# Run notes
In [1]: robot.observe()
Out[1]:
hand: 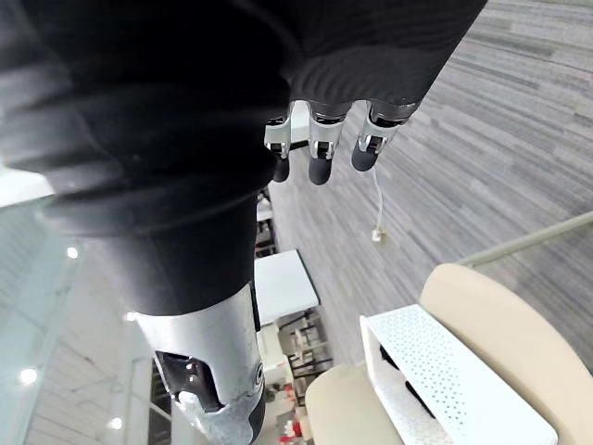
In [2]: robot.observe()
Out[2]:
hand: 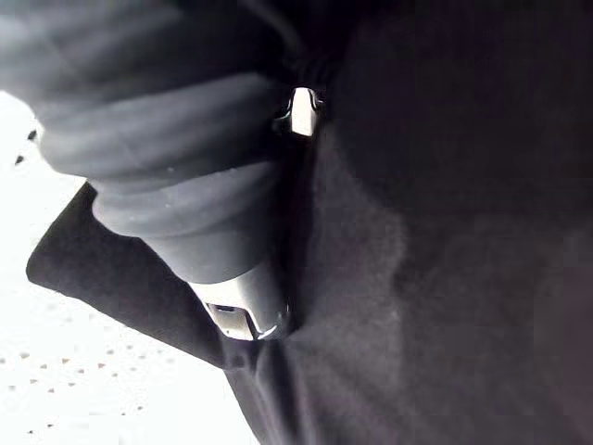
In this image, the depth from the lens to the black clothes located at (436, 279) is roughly 63 mm.
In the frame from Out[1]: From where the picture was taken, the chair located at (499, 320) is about 454 mm away.
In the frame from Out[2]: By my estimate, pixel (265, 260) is 65 mm from the camera.
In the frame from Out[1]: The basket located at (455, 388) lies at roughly 481 mm from the camera.
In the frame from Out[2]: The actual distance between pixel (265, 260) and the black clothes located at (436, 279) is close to 39 mm.
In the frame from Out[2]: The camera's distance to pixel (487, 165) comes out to 61 mm.
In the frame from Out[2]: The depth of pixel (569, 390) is 50 mm.
